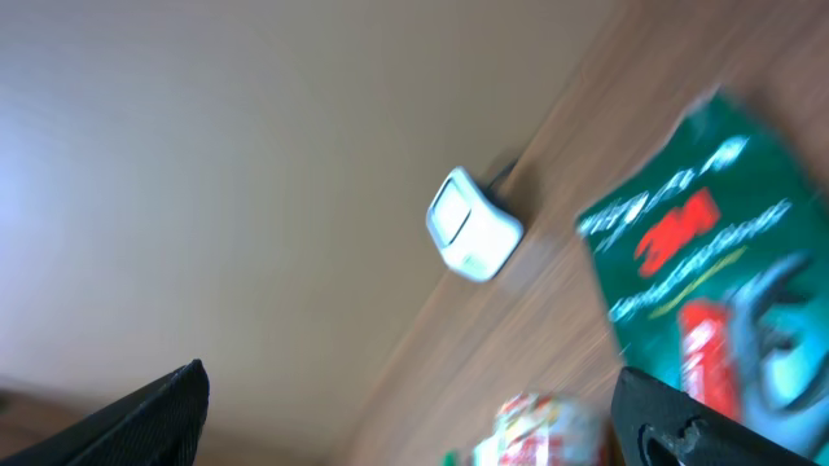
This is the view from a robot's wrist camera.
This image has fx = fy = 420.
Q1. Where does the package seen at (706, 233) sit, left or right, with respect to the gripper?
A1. Right.

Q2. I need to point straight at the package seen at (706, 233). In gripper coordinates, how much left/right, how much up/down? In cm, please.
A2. 16.9 cm to the right, 2.9 cm down.

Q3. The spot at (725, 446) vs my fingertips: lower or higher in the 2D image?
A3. Lower.

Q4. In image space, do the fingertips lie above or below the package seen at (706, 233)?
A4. Below.

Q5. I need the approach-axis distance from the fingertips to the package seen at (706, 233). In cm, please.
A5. 14.6 cm.

